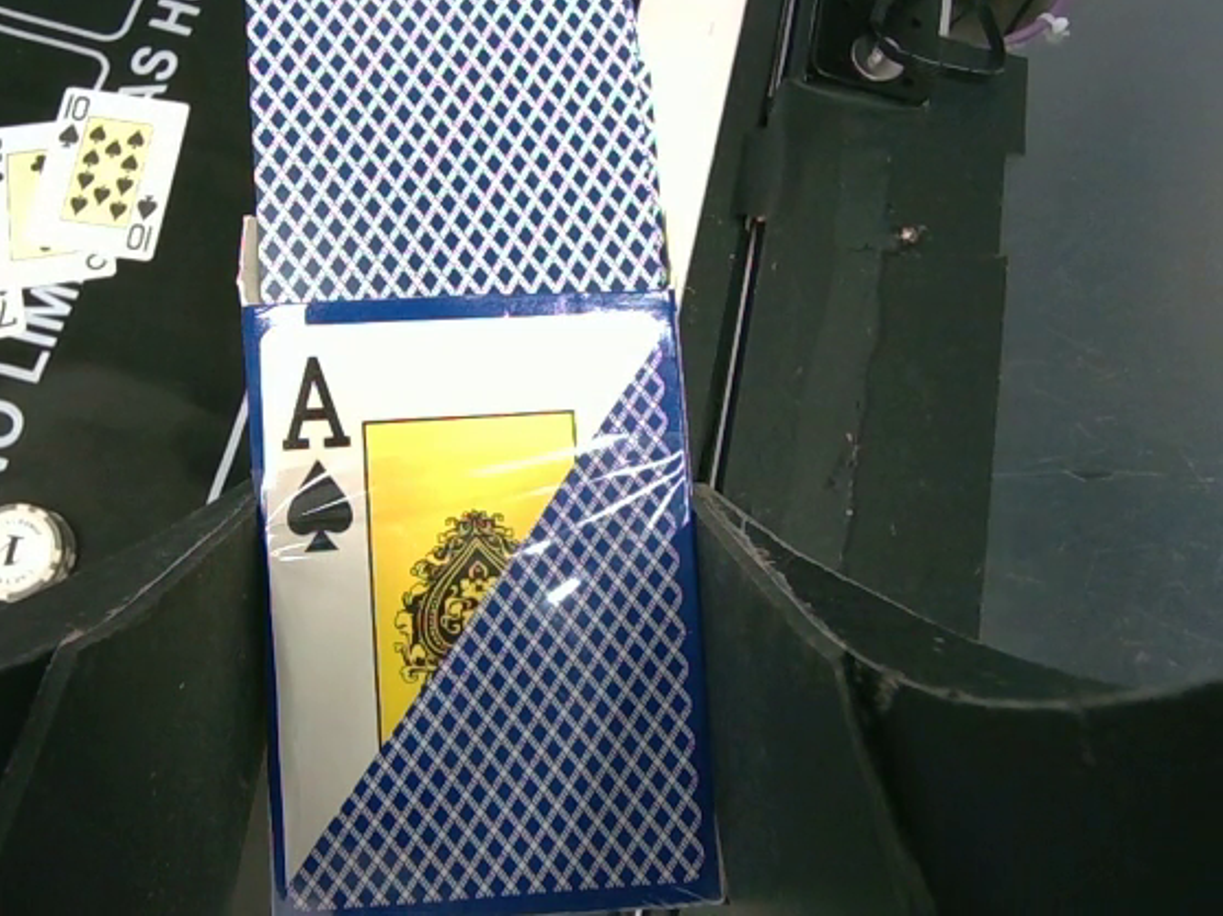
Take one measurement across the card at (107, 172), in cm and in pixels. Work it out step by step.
Physical size: about 6.3 cm
Edges: (46, 158), (170, 187)
Apparent size = sqrt((170 - 46)^2 + (187 - 158)^2) = 127 px
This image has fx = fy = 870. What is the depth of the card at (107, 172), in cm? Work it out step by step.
Depth = focal length * physical size / apparent size = 870 * 6.3 / 127 = 43.2 cm
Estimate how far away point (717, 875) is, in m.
0.069
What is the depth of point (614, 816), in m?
0.122
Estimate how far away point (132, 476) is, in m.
0.387
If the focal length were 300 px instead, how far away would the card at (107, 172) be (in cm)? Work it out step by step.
Depth = focal length * physical size / apparent size = 300 * 6.3 / 127 = 14.9 cm
